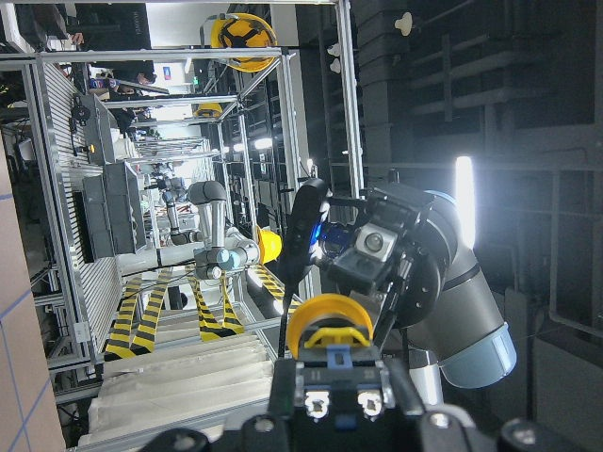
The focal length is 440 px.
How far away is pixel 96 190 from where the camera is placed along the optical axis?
1746 mm

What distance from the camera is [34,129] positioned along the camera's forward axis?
5.020 feet

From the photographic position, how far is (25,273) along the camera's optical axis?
1088 millimetres

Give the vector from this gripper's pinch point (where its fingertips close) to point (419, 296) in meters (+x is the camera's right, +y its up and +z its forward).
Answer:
(0.065, 0.011, 0.134)

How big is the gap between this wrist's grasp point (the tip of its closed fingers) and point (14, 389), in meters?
1.025

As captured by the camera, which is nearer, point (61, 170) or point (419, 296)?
point (419, 296)

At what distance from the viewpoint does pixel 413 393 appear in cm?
11.9

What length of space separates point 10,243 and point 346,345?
1114 millimetres

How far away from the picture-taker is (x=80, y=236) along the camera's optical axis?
5.703 feet

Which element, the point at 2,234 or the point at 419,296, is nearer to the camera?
the point at 419,296

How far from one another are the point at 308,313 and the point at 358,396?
0.188 feet

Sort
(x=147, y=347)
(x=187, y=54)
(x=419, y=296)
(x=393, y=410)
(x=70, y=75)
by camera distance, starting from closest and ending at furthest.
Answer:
(x=393, y=410), (x=419, y=296), (x=187, y=54), (x=147, y=347), (x=70, y=75)

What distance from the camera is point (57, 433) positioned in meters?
1.159

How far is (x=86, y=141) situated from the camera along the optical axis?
199.1cm

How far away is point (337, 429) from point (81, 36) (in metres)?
2.221

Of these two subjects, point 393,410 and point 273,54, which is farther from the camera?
point 273,54

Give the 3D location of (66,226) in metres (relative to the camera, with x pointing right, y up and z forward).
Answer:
(-0.863, 0.005, 1.586)

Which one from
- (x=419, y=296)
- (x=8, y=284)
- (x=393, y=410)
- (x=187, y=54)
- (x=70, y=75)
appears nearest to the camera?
(x=393, y=410)

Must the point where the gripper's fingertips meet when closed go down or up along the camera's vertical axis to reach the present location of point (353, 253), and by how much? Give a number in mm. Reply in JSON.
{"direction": "up", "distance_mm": 45}

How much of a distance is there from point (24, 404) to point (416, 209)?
42.36 inches

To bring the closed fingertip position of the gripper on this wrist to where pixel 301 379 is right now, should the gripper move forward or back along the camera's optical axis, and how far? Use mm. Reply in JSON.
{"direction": "back", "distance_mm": 32}

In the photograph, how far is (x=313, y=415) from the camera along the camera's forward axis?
11.3 cm

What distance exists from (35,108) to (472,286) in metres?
1.608

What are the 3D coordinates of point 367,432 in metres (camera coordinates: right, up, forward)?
(0.016, -0.051, 0.108)

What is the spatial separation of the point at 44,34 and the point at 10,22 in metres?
0.215

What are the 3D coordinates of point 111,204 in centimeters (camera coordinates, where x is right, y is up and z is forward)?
(-77.9, 9.3, 177.1)

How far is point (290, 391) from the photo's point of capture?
124 mm
